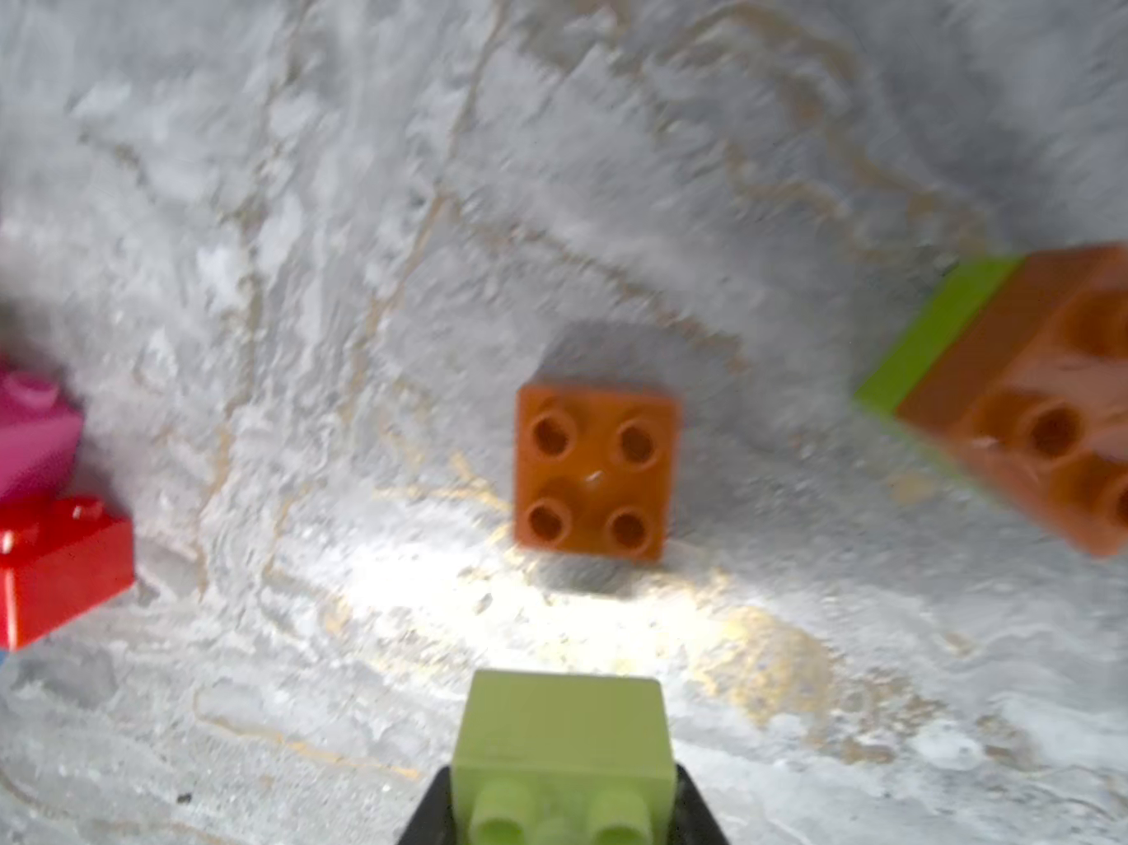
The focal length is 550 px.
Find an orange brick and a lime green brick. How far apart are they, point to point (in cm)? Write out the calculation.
Orange brick: at (597, 469), depth ≈ 10.9 cm
Lime green brick: at (561, 736), depth ≈ 8.7 cm
Difference in the image plane ≈ 4.0 cm
Depth difference = 10.9 - 8.7 = 2.2 cm
Distance = √(difference in the image plane² + depth difference²) = √(4.0² + 2.2²) = 4.6 cm
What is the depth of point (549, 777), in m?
0.081
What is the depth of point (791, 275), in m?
0.114
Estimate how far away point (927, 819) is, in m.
0.144
